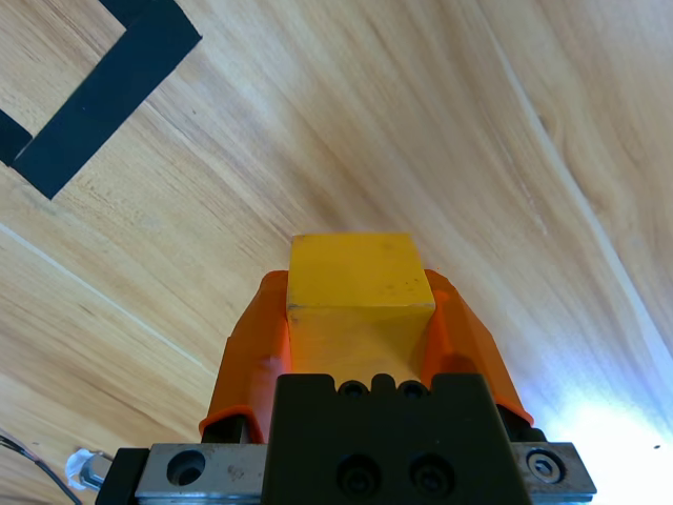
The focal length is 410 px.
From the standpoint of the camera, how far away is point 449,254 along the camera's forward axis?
211 mm

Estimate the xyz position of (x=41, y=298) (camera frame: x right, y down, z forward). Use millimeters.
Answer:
(-154, 19, 213)

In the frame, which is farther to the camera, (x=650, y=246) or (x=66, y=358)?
(x=66, y=358)

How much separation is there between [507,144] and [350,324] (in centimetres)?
11.7

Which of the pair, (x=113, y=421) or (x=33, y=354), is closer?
(x=33, y=354)

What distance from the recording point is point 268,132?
175 mm

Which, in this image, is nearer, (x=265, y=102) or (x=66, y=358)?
(x=265, y=102)

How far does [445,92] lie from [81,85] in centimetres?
14.7

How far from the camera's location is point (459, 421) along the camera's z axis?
73mm

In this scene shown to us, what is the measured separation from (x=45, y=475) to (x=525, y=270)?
34.8cm

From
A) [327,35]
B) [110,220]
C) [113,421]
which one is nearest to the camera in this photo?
[327,35]

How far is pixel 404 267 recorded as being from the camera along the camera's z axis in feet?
0.432

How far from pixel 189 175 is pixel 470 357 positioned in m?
0.142

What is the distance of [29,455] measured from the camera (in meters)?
0.277

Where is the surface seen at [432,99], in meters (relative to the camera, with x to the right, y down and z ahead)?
(0.040, -0.067, 0.171)

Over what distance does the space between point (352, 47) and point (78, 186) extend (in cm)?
13.4

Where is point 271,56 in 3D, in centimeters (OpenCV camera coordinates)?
(-2.5, -8.0, 16.0)

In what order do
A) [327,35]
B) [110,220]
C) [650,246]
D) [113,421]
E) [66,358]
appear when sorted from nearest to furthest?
[327,35] → [110,220] → [650,246] → [66,358] → [113,421]

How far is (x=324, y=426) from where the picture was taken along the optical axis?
73 mm

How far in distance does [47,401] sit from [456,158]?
0.906 ft

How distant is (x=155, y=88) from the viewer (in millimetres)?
164

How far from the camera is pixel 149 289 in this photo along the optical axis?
0.213 m

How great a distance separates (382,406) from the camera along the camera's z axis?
7.6cm
